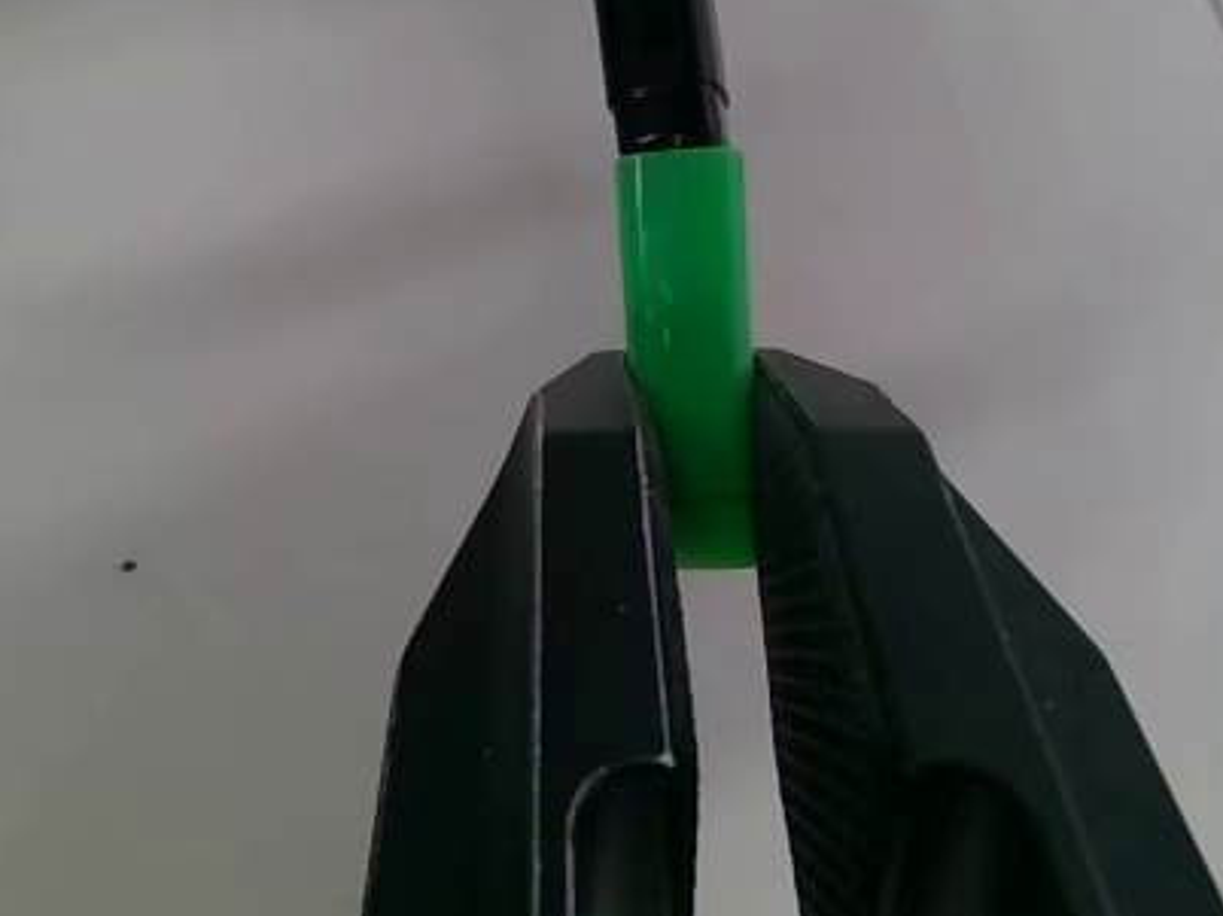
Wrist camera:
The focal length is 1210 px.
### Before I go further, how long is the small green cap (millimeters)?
Roughly 33 millimetres.

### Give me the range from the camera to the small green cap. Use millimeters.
Roughly 95 millimetres.

